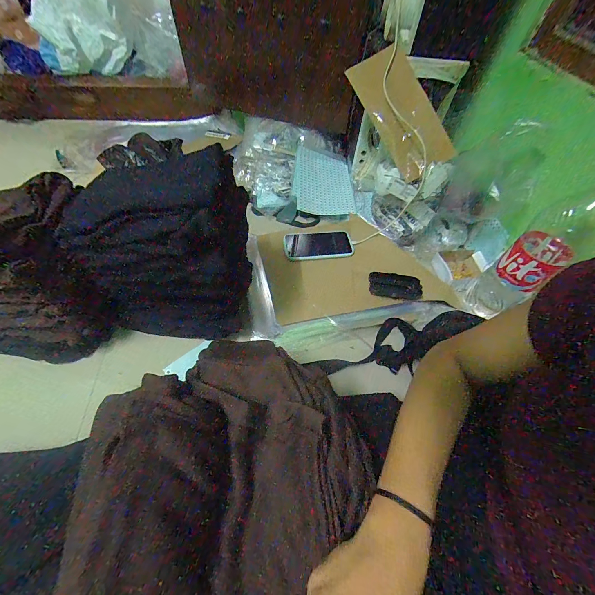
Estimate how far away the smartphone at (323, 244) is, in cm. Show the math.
Opposite edges: (283, 248), (351, 243)
True size across the line of sight ≈ 16.6 cm
Size in the image = √((351 − 283)² + (248 − 243)²) = 68 px
Focal length ≈ 280 px
Distance from the camera = focal length × true size ÷ size in the image = 280 × 16.6 ÷ 68 = 68.4 cm
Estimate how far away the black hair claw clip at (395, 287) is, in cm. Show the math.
Opposite edges: (368, 282), (422, 290)
True size across the line of sight ≈ 12.1 cm
Size in the image = √((422 − 368)² + (290 − 282)²) = 55 px
Distance from the camera = focal length × true size ÷ size in the image = 280 × 12.1 ÷ 55 = 61.6 cm
